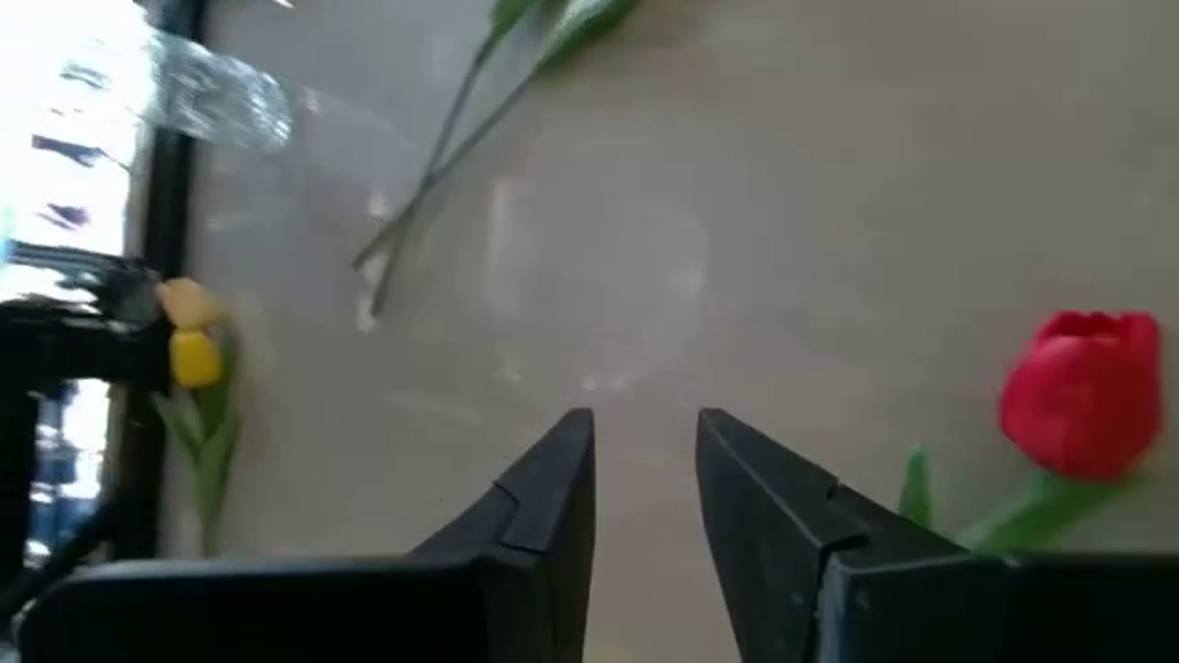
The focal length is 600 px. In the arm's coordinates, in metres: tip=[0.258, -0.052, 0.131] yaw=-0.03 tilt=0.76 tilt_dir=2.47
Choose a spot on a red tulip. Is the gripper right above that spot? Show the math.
Red tulip: pixel (1084, 396)
Going straight down, the gripper lands at: (856, 400)
Gap right in the picture ≈ 0.065 m
Gap up in the picture ≈ 0.004 m
Picture right, in the arm's axes = (cos(yaw), sin(yaw)) = (cos(-0.03), sin(-0.03)) = (1.000, -0.030)
Picture up, in the arm's axes = (-sin(yaw), cos(yaw)) = (0.030, 1.000)
Move = gap right × picture right + gap up × picture up = 0.065 × (1.000, -0.030) + 0.004 × (0.030, 1.000) = (0.065, 0.002) m
Target = tip + move = (0.258, -0.052) + (0.065, 0.002) = (0.323, -0.050) m
Distance to move = √(0.065² + 0.002²) = 0.065 m
Lined up (within 0.02 m)? 0.065 ≥ 0.02, so no
